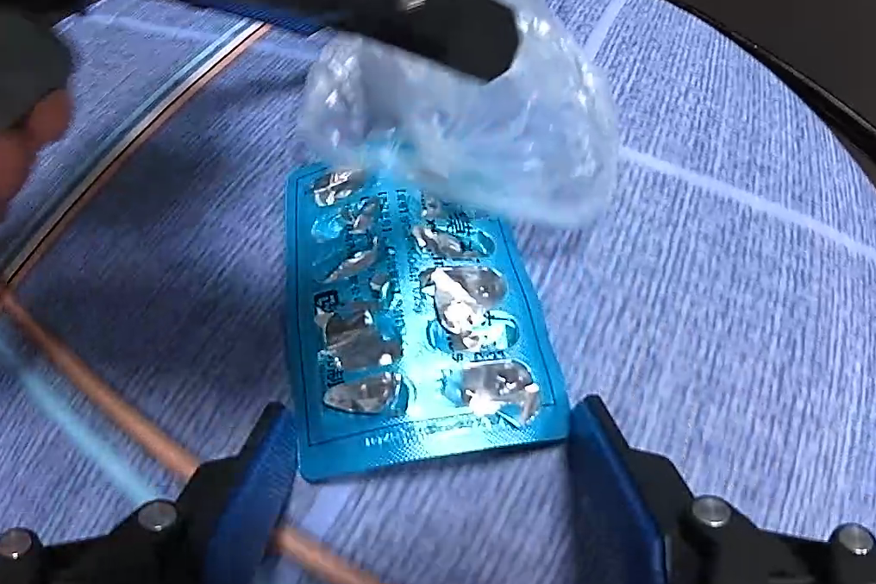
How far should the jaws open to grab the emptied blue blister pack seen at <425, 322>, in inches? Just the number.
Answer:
2.5
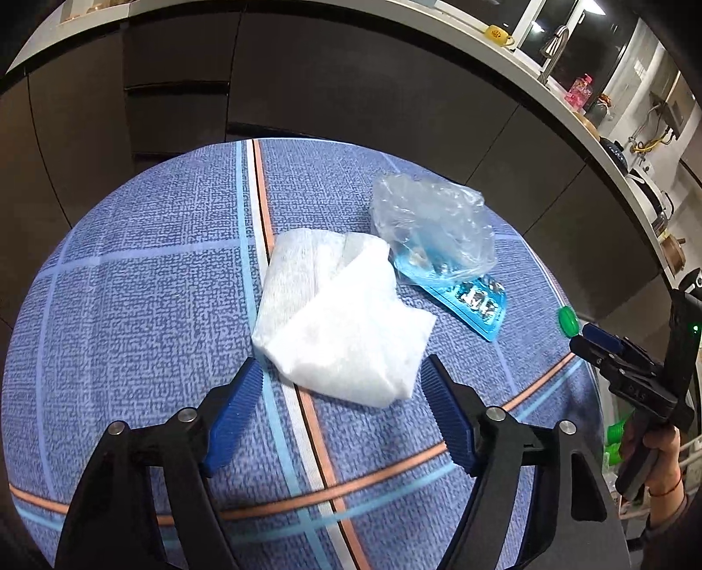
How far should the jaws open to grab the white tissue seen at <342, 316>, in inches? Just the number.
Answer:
4.1
